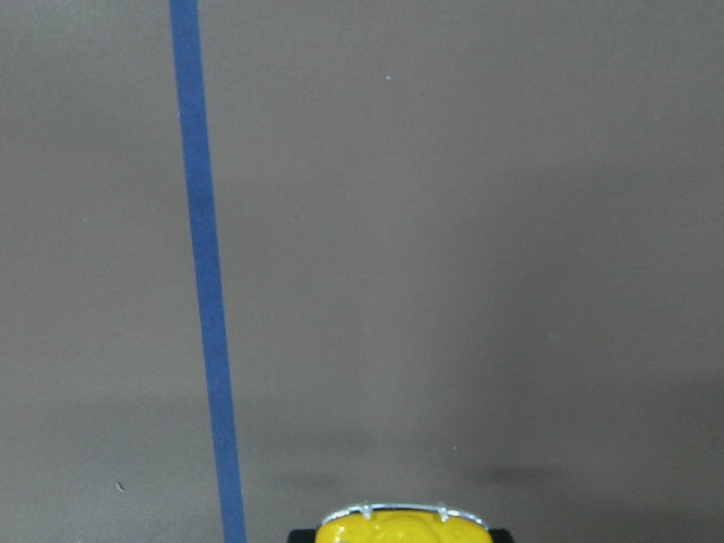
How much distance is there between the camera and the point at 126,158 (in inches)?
8.02

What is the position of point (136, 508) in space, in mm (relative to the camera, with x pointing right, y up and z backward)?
(-99, -103, -230)

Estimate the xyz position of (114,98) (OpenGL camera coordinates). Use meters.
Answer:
(-0.094, 0.067, -0.200)

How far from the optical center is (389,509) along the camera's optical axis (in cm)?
14.9

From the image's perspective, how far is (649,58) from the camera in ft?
0.65

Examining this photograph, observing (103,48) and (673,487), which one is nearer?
(103,48)

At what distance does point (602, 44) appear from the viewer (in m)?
0.20

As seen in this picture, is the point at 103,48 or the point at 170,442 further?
the point at 170,442

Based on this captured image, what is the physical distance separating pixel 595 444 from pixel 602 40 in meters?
0.17

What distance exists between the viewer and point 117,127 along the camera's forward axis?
7.93 inches

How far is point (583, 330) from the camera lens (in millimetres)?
218

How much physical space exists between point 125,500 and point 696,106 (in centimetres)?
28.6

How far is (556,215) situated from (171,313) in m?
0.16

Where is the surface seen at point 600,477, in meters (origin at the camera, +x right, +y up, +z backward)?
(0.104, -0.090, -0.230)

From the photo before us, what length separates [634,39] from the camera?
0.646 feet

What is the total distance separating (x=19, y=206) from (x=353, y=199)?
5.18 inches

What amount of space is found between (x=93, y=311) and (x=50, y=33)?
0.351 feet

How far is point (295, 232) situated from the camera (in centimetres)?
21.0

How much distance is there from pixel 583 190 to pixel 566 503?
0.14 metres

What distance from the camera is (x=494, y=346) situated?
219mm

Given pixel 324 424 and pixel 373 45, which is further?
pixel 324 424
